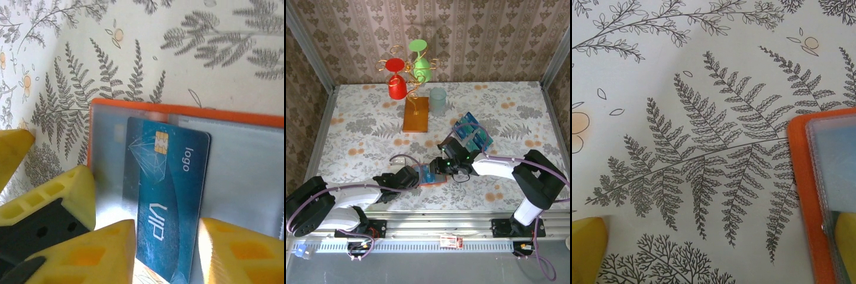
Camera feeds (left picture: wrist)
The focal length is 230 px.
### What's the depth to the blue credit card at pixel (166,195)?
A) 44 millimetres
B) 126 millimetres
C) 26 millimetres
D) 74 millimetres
B) 126 millimetres

